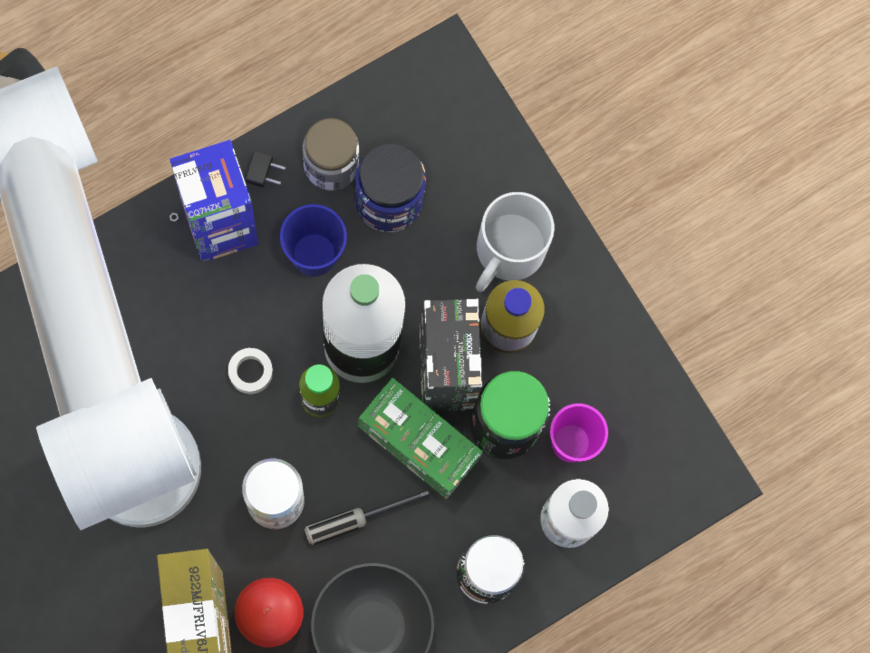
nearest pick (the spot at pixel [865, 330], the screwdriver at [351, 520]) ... screwdriver at [351, 520]
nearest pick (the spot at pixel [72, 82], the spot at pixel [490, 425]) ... spot at pixel [490, 425]
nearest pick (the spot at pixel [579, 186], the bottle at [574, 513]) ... bottle at [574, 513]
